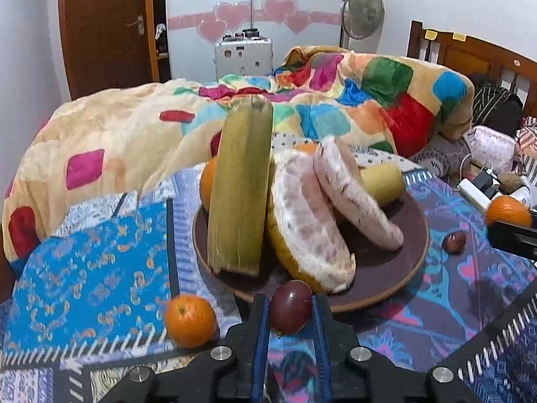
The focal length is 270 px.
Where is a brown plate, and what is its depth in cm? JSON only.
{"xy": [384, 272], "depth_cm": 18.2}
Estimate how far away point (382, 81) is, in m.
0.63
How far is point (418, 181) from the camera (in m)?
0.30
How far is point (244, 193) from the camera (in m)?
0.16
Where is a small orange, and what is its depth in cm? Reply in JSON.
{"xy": [189, 316], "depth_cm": 14.5}
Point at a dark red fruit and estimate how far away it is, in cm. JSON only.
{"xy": [292, 302], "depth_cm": 11.5}
